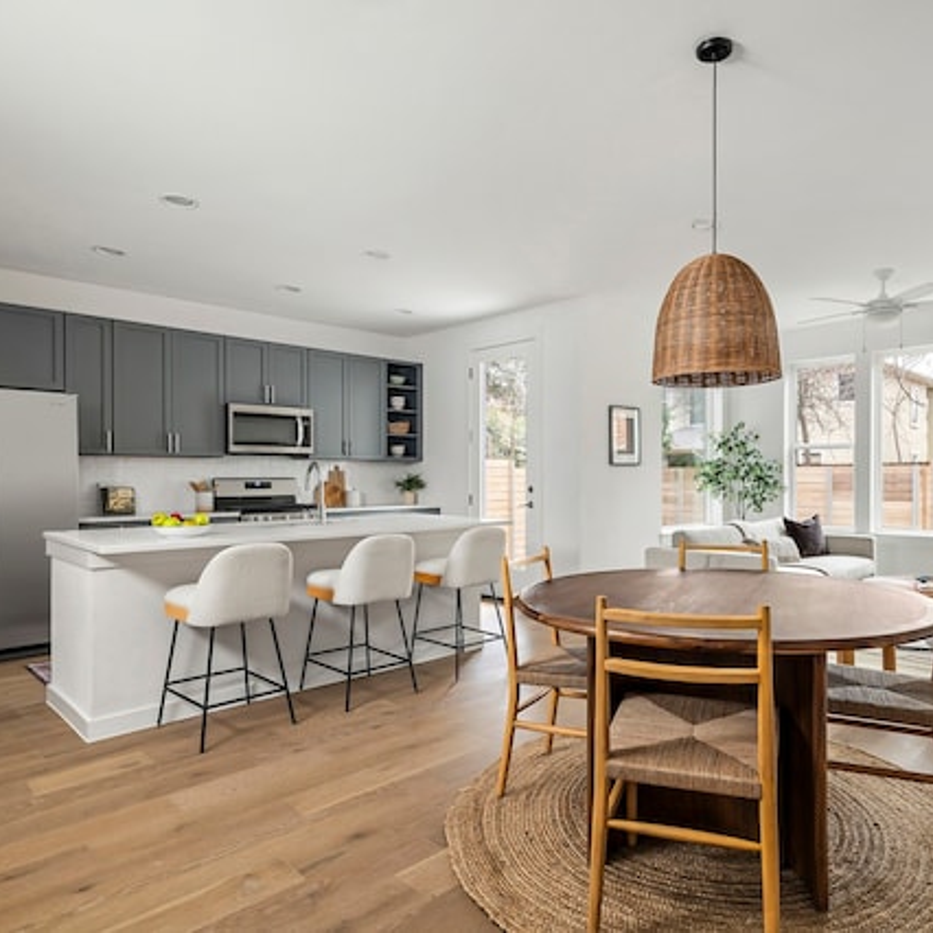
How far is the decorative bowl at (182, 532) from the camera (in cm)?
340.4
